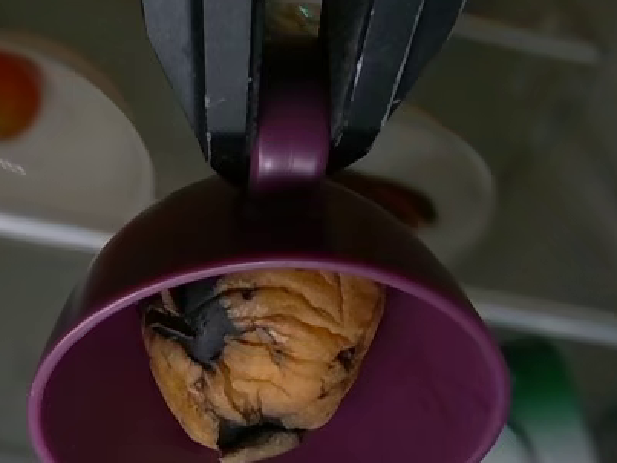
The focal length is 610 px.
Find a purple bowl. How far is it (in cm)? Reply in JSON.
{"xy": [421, 416], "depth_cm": 13.8}
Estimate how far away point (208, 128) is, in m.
0.09
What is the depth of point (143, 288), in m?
0.09
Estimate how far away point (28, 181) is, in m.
0.32
